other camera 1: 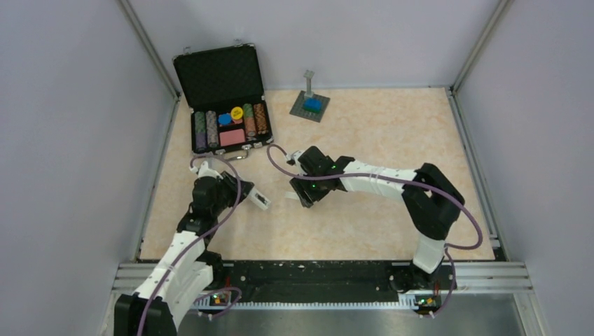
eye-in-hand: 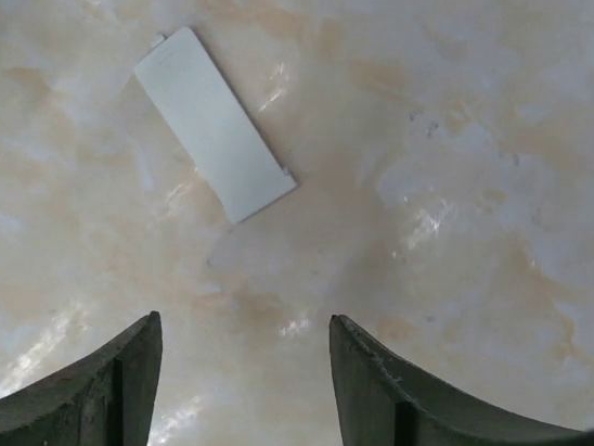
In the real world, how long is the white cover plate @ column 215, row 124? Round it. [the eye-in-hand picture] About 6 centimeters
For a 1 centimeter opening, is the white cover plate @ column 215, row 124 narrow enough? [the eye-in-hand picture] No
